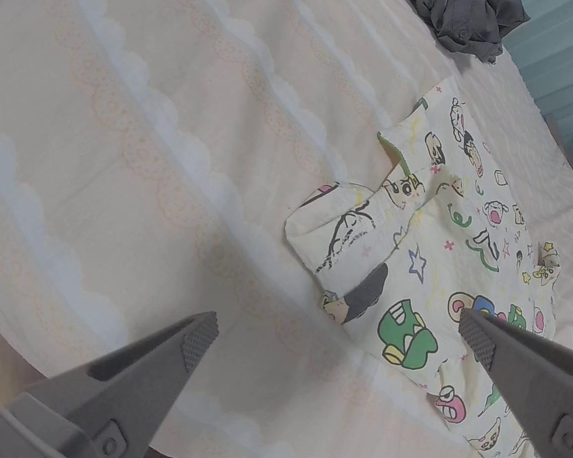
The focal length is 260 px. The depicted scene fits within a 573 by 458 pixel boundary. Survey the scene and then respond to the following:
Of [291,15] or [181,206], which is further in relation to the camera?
[291,15]

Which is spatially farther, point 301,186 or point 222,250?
point 301,186

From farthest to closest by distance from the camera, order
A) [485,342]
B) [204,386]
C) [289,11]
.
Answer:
[289,11] > [204,386] > [485,342]

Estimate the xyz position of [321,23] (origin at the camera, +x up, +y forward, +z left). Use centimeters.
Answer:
(17.7, 18.1, -2.4)

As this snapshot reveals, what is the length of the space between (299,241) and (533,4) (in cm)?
160.2

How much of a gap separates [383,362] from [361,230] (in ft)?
0.280

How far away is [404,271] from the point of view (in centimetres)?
15.5

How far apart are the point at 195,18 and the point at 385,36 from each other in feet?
0.679

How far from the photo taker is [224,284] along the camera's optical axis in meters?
0.124

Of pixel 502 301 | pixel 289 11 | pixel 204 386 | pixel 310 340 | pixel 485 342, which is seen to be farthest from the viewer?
pixel 502 301

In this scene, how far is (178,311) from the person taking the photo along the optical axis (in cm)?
11.4

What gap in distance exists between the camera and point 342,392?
14.2 cm

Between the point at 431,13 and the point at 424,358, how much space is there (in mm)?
444

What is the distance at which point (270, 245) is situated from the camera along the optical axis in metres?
0.137

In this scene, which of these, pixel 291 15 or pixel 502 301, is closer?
pixel 291 15

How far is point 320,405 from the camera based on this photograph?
0.136 metres

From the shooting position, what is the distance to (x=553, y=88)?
79.1cm

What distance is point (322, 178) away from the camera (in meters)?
0.158

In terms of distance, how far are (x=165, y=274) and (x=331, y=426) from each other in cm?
12.7

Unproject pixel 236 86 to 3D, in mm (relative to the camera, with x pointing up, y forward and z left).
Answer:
(81, 139, 32)

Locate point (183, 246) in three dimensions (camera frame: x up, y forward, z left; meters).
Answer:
(-0.009, 0.118, 0.047)

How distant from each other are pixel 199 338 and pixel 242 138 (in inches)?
3.91

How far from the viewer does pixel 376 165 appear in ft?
0.606
